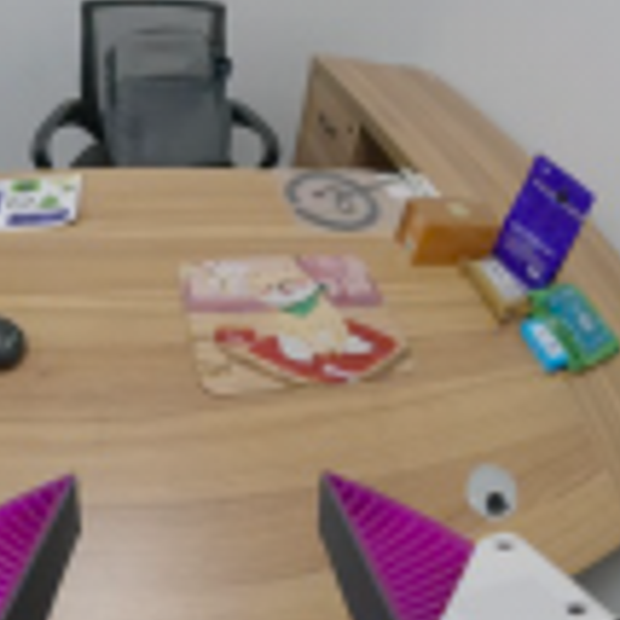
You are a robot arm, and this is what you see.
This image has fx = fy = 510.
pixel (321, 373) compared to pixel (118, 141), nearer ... Pixel (321, 373)
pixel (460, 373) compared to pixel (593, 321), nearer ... Pixel (460, 373)
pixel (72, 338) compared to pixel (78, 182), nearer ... Pixel (72, 338)
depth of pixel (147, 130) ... 119.7 cm
